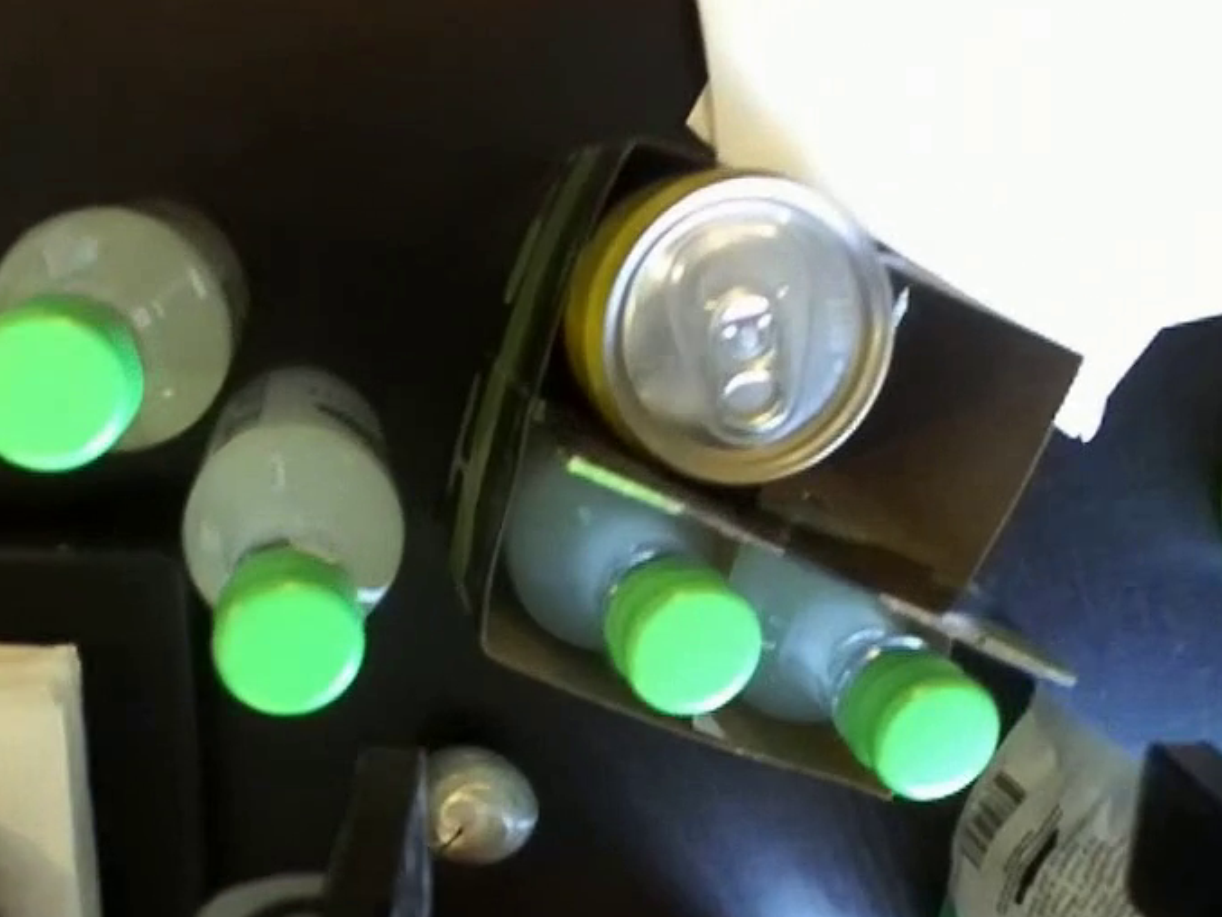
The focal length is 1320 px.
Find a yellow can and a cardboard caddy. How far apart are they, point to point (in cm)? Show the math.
Yellow can: pixel (726, 302), depth ≈ 24.2 cm
Cardboard caddy: pixel (896, 515), depth ≈ 31.3 cm
Difference across the image ≈ 6.0 cm
Depth difference = 31.3 − 24.2 = 7.1 cm
Distance = √(difference across the image² + depth difference²) = √(6.0² + 7.1²) = 9.3 cm
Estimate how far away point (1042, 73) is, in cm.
37.5
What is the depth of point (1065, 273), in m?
0.395
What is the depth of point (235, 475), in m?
0.280
